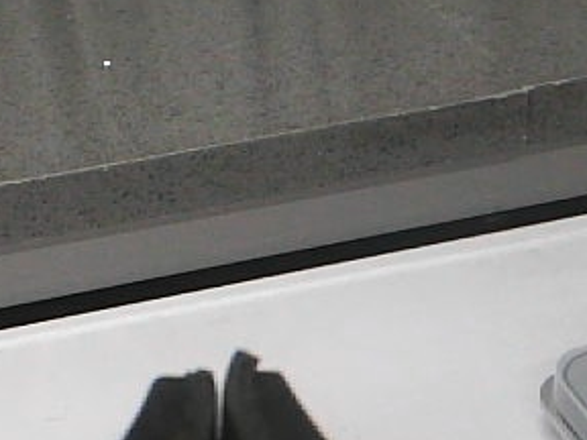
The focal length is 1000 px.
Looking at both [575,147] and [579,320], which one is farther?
[575,147]

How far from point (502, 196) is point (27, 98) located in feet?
0.997

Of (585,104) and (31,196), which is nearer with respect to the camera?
(31,196)

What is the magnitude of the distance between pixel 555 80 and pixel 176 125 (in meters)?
0.219

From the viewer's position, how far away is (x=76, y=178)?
53.9 cm

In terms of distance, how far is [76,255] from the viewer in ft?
1.861

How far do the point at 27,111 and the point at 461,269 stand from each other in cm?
28.1

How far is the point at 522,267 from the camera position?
596mm

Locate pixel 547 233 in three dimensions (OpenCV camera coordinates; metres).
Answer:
(0.154, 0.008, 0.627)

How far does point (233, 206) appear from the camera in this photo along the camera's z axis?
575 millimetres

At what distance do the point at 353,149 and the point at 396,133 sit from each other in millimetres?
26

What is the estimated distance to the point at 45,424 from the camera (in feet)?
1.654

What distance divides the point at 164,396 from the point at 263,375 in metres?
0.013

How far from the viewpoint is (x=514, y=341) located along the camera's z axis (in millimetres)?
540

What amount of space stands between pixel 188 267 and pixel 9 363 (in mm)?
117

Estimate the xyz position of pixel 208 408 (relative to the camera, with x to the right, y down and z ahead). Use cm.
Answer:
(-1.0, 2.1, 11.3)

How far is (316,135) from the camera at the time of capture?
56.0 cm

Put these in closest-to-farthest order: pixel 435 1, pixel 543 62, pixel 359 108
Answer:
pixel 359 108
pixel 543 62
pixel 435 1

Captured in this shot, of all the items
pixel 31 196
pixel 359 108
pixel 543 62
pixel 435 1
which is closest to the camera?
pixel 31 196

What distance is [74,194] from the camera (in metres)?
0.543

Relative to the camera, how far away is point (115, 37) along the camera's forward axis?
0.716m

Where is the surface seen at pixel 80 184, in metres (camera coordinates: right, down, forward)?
(-0.117, -0.020, 0.541)
